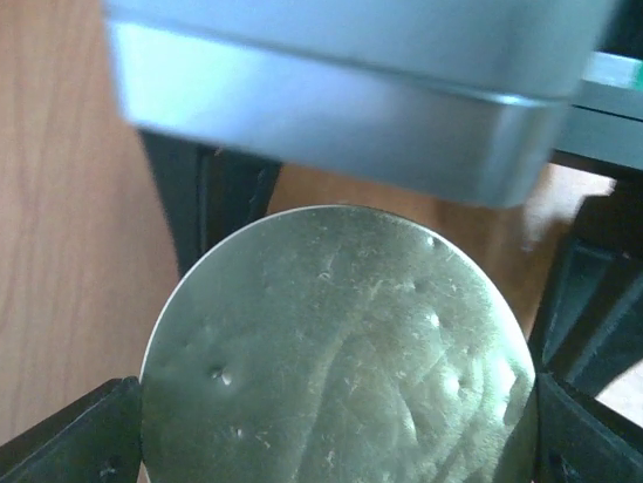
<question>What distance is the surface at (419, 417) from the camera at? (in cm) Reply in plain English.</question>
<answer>Roughly 9 centimetres from the viewpoint.</answer>
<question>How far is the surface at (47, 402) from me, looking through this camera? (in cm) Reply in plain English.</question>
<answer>17 centimetres or so.</answer>
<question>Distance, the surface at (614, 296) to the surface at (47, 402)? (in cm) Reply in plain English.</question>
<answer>18 centimetres</answer>
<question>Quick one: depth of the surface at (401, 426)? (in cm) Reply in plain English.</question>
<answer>Roughly 9 centimetres.</answer>
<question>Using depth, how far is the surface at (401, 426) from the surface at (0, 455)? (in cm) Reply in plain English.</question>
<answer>Just about 7 centimetres.</answer>
